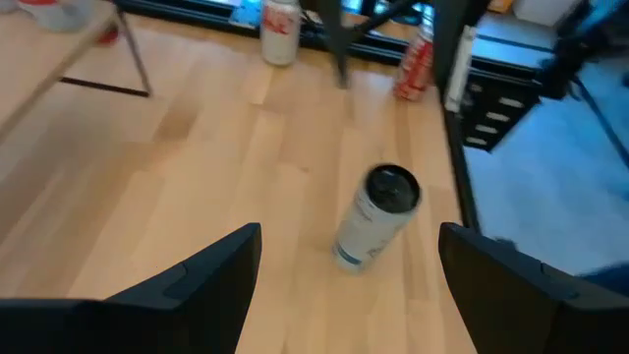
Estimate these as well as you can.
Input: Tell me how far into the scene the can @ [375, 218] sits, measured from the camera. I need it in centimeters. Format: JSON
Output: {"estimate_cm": 28.6}
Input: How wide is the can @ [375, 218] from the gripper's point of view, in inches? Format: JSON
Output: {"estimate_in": 2.0}
